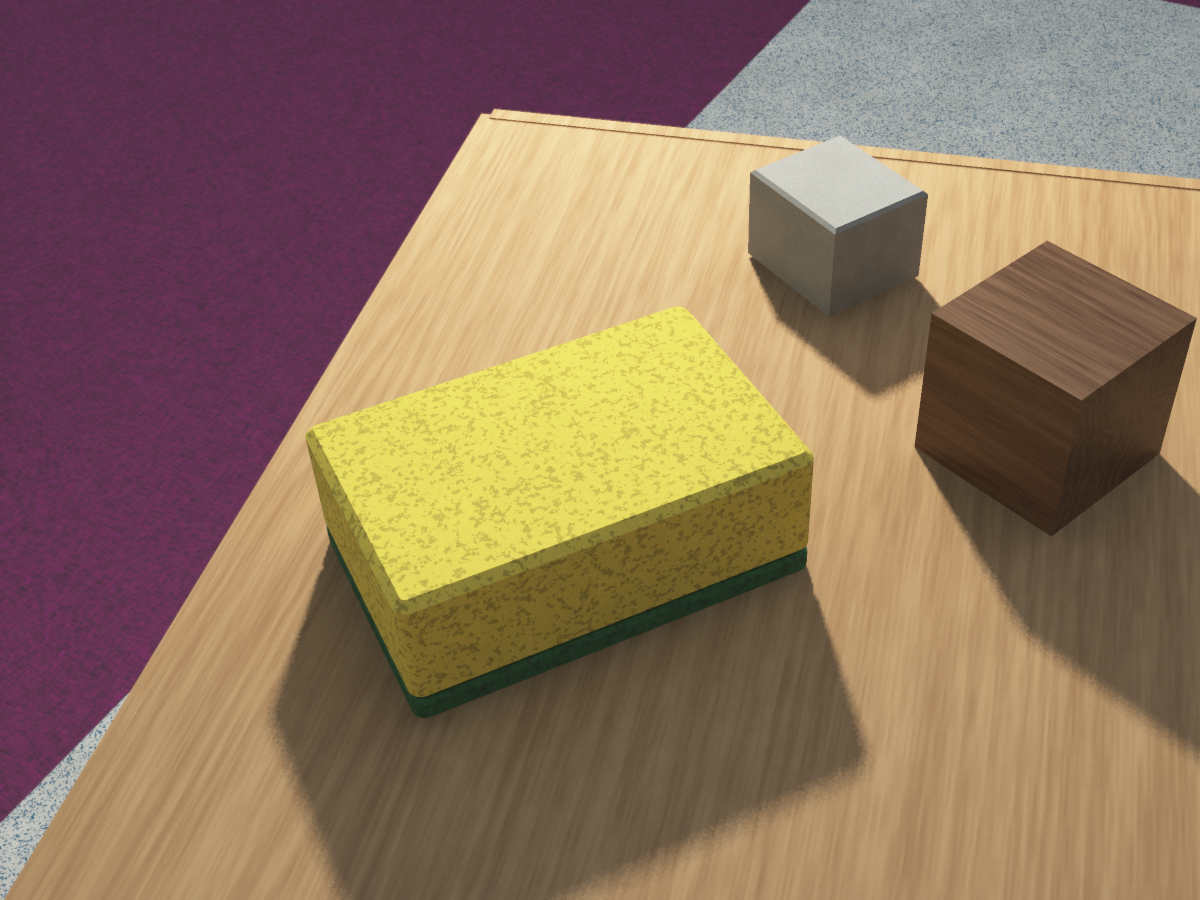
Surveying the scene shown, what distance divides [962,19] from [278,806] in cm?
145.5

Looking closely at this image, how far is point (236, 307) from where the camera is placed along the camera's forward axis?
247.2cm

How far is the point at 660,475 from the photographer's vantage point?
0.323 metres

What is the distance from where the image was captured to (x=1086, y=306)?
35.0 centimetres

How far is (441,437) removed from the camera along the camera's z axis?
335 mm

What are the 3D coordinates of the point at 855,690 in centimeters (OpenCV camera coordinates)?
(5.4, 5.1, 32.4)

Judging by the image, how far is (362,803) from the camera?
1.014 feet

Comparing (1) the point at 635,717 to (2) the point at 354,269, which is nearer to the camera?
(1) the point at 635,717

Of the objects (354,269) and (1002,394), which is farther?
(354,269)

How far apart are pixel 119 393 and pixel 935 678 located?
2.156 meters

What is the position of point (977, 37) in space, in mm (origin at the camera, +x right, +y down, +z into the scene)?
(383, -419, 1567)

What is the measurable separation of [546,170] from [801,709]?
0.716 feet

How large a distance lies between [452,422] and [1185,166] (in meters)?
1.204

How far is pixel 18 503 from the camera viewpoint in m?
2.158

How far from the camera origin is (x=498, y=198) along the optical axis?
0.468 m

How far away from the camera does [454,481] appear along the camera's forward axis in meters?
0.325

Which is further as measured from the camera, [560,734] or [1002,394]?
[1002,394]
